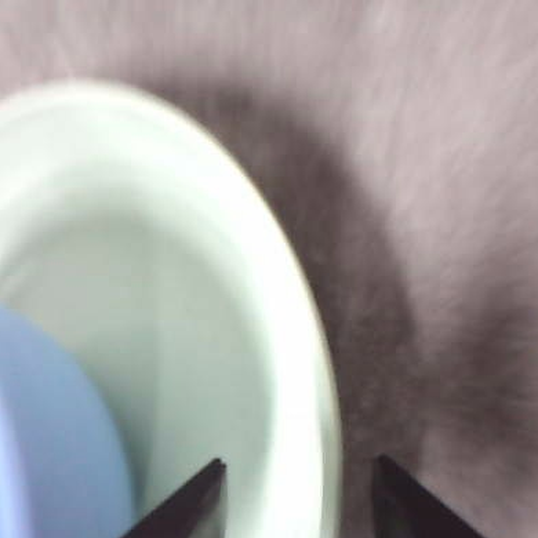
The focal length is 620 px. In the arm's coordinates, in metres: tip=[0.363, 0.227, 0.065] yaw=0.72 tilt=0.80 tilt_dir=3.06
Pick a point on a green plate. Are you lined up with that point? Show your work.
Green plate: pixel (84, 206)
Where the gripper would land if lowered vertically: (339, 475)
Gap right in the picture ~ -0.098 m
Gap up in the picture ~ 0.082 m
Picture right, in the arm's axes = (cos(yaw), sin(yaw)) = (cos(0.72), sin(0.72)) = (0.752, 0.659)
Picture up, in the arm's axes = (-sin(yaw), cos(yaw)) = (-0.659, 0.752)
Move = gap right * picture right + gap up * picture up = -0.098 * (0.752, 0.659) + 0.082 * (-0.659, 0.752) = (-0.128, -0.003) m
Target = tip + move = (0.363, 0.227) + (-0.128, -0.003) = (0.235, 0.224) m
Length of the move = sqrt((-0.128)**2 + (-0.003)**2) = 0.128 m
Lined up (within 0.02 m)? 0.128 >= 0.02, so no
